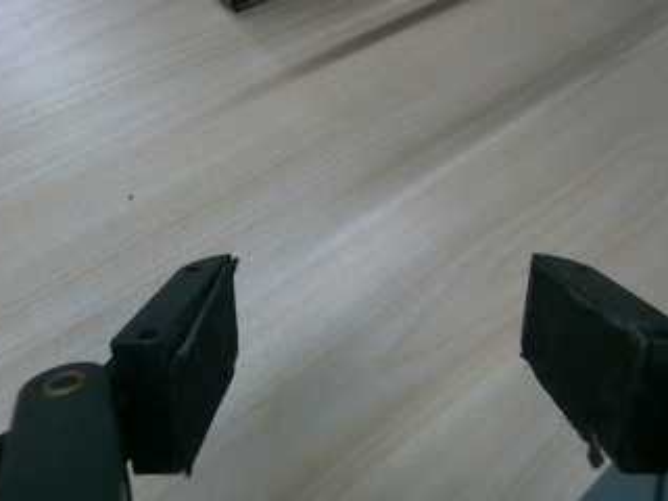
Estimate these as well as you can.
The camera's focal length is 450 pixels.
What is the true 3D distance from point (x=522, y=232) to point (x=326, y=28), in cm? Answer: 13.3 centimeters.
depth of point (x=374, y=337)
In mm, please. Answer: 161 millimeters.
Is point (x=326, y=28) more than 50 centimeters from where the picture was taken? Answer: No.
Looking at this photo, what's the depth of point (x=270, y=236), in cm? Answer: 17.3 centimeters.
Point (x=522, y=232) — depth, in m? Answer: 0.181 meters.
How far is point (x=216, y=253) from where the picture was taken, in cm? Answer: 17.0 centimeters.
